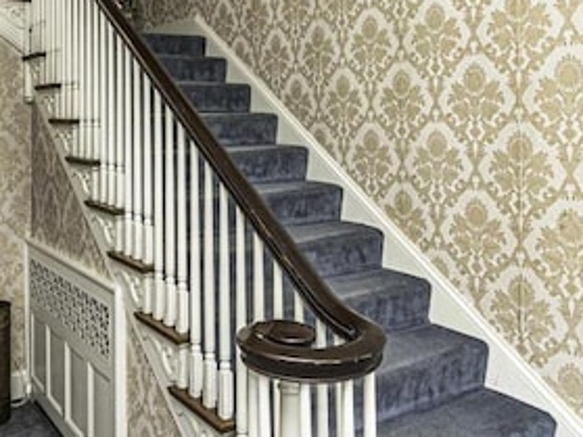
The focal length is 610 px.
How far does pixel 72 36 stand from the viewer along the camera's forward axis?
8.43 feet

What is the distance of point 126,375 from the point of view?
2.41m

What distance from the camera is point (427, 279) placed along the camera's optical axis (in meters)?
2.76

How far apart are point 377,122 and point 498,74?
59 centimetres

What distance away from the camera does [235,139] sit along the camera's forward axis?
126 inches

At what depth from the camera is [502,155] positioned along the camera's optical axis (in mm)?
2423

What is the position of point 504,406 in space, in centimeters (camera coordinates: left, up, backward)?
(-72, -64, -244)

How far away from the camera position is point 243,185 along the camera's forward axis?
1.62 m

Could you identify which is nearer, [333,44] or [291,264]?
[291,264]

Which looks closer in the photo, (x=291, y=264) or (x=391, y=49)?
(x=291, y=264)

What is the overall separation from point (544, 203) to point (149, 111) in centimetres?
141

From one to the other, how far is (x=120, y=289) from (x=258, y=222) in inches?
41.0

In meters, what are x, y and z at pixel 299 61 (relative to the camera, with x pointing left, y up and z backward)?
(-0.04, 0.82, -3.16)

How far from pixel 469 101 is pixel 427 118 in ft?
0.65

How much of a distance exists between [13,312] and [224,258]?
2.18m

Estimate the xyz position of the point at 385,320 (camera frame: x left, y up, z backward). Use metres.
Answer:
(-0.35, -0.39, -2.61)

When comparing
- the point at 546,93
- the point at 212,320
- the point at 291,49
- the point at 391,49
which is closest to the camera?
the point at 212,320

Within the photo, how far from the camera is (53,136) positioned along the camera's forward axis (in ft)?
9.43

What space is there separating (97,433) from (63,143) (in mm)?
1290

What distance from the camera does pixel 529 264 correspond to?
242 centimetres

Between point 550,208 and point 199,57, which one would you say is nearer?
point 550,208

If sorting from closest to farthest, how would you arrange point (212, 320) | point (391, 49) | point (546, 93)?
point (212, 320), point (546, 93), point (391, 49)

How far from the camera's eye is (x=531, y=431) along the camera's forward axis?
234cm
